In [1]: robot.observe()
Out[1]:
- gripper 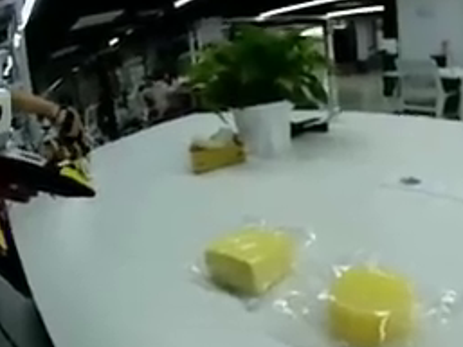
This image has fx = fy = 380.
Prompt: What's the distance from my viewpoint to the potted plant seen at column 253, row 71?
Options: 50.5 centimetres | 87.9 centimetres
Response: 87.9 centimetres

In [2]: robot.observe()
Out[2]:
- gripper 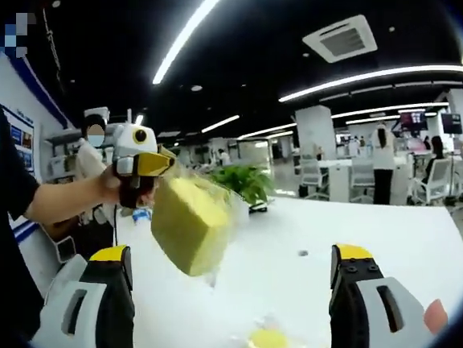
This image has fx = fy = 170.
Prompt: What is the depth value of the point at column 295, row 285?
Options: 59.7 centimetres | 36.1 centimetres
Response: 36.1 centimetres

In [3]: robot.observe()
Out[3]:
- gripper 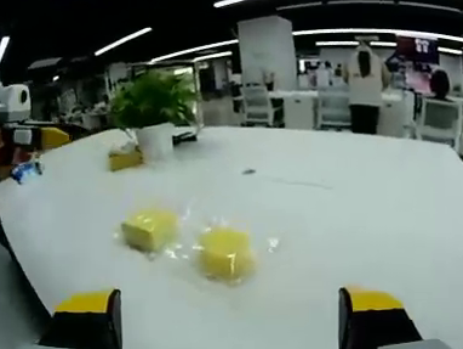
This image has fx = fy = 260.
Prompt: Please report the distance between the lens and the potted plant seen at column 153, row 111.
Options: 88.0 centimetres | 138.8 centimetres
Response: 88.0 centimetres

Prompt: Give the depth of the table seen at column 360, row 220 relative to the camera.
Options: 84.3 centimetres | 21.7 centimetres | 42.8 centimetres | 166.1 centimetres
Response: 42.8 centimetres

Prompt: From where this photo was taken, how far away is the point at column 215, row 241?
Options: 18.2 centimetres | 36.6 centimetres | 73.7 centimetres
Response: 36.6 centimetres

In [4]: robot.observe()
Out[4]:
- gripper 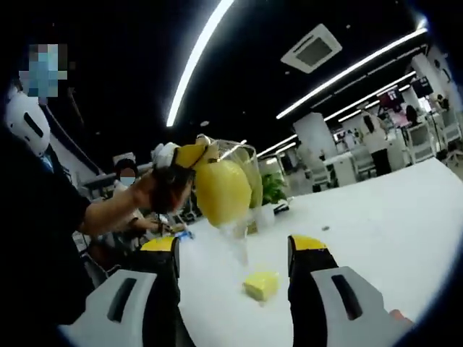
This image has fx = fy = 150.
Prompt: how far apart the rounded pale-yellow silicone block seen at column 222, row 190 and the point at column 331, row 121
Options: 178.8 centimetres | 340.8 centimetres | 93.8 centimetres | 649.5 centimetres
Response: 649.5 centimetres

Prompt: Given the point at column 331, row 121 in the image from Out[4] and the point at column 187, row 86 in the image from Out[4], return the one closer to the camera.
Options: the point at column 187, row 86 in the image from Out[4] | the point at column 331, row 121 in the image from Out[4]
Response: the point at column 187, row 86 in the image from Out[4]

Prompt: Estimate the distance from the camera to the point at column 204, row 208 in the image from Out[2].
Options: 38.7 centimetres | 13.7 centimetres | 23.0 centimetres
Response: 13.7 centimetres

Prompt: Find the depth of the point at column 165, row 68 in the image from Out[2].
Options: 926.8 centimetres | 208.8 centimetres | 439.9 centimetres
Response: 208.8 centimetres

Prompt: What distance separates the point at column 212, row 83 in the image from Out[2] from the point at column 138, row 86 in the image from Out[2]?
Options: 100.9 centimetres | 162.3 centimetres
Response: 162.3 centimetres

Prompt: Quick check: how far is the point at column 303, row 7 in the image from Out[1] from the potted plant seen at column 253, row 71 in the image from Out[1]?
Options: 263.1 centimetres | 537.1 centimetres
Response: 537.1 centimetres

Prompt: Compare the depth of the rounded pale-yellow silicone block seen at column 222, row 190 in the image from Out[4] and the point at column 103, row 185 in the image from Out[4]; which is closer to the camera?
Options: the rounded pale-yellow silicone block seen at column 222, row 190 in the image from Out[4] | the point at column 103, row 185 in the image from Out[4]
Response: the rounded pale-yellow silicone block seen at column 222, row 190 in the image from Out[4]

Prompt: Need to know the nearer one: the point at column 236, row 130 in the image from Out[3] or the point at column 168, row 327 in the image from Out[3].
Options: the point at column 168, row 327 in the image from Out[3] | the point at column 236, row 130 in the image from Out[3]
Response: the point at column 168, row 327 in the image from Out[3]

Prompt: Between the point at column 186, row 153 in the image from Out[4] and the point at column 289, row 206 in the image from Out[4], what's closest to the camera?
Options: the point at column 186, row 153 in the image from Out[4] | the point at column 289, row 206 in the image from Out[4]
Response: the point at column 186, row 153 in the image from Out[4]

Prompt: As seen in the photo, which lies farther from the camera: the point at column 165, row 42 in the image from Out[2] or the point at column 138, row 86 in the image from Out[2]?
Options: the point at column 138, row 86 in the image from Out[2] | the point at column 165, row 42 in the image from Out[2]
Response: the point at column 138, row 86 in the image from Out[2]

